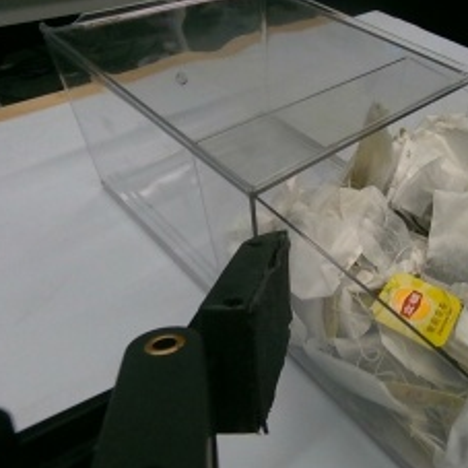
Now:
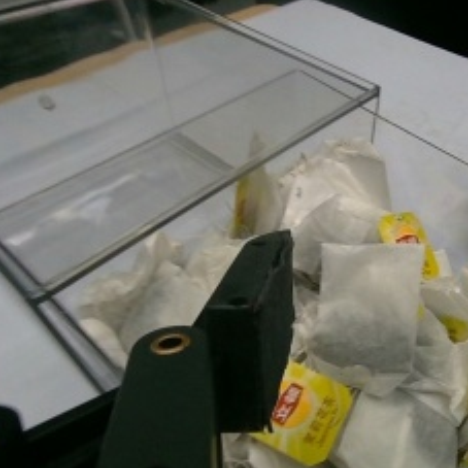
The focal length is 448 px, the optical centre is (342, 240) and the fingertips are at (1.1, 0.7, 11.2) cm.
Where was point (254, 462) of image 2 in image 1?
[386, 344]
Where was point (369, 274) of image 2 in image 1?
out of view
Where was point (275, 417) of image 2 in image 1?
[402, 313]
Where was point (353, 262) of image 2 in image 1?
[459, 206]
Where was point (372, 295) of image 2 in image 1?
out of view
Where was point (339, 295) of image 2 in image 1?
[446, 231]
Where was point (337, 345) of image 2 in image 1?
[446, 266]
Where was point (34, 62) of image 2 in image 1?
[179, 43]
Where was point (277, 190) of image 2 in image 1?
[391, 150]
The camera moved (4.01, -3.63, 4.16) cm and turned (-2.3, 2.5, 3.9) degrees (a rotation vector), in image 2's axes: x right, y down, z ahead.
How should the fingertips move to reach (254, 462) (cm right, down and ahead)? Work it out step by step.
In image 1: (386, 344)
Lens distortion: small
With the camera's turn undone = (386, 344) rotated by (2.3, -2.5, -3.9) degrees = (372, 322)
Parallax in y = 322 - 462 = -140 px
Pixels from centre = 322 - 240 = 82 px
Depth = (focal length * move down - pixels from centre * move ahead) / parallax = (448 * (-3.63) - 82 * 4.16) / (-140) = (-1626.24 - 341.12) / (-140) = -1967.36 / (-140) = 14.1 cm
Right of the camera = (x - centre x) * depth / focal length = (254 - 342) * 14.1 / 448 = -2.8 cm
Down from the camera = (y - centre y) * depth / focal length = (462 - 240) * 14.1 / 448 = 7.0 cm
From the fingertips = (right, down, depth) - fingertips = (-2.8, 7.0, 14.1) - (1.1, 0.7, 11.2) = (-3.9, 6.3, 2.9) cm
Between the fingers? no
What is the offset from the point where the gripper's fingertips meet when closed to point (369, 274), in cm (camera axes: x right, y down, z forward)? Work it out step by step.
In image 1: out of view, so can't triangulate
Depth by eye: about 16.7 cm
Right of the camera = (x - centre x) * depth / focal length = (369 - 342) * 16.7 / 448 = 1.0 cm
Down from the camera = (y - centre y) * depth / focal length = (274 - 240) * 16.7 / 448 = 1.3 cm
From the fingertips = (right, down, depth) - fingertips = (1.0, 1.3, 16.7) - (1.1, 0.7, 11.2) = (-0.1, 0.6, 5.5) cm
Between the fingers? no
